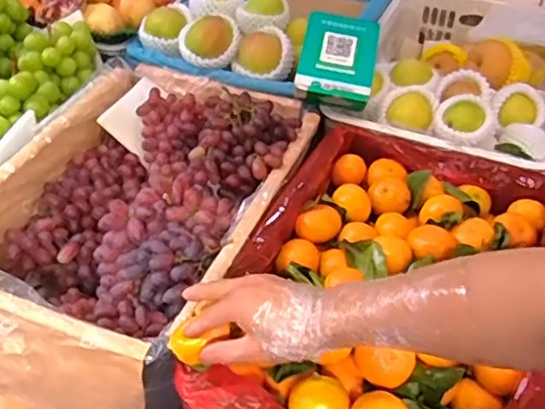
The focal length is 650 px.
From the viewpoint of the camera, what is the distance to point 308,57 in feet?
3.129

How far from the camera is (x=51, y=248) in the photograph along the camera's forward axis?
84.0 cm

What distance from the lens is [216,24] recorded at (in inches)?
39.24

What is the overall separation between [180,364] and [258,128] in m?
0.352

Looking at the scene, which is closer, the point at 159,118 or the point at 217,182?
the point at 217,182

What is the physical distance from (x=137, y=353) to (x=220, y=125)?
13.48 inches

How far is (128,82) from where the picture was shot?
3.342 ft

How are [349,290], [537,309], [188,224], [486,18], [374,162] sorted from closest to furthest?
[537,309], [349,290], [188,224], [374,162], [486,18]

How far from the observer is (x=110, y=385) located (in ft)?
2.207

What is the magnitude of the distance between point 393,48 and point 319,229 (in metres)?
0.673

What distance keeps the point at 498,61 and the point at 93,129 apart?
0.685m

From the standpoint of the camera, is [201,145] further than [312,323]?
Yes

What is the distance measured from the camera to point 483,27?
3.873 ft

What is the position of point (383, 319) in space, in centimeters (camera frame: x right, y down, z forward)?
(8.7, 9.0, 51.5)

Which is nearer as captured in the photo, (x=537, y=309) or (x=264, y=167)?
(x=537, y=309)

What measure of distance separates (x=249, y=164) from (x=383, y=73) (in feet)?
0.972

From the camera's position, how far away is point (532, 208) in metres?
0.868

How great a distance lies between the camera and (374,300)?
52.8 cm

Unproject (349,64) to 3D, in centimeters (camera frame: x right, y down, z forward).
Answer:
(11.3, -20.7, 95.0)

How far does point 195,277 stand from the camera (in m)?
0.745

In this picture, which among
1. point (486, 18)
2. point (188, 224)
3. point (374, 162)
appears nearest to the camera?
point (188, 224)

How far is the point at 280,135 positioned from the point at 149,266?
27.0cm

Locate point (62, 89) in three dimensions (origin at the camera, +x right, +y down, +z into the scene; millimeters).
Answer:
(-328, -180, 998)
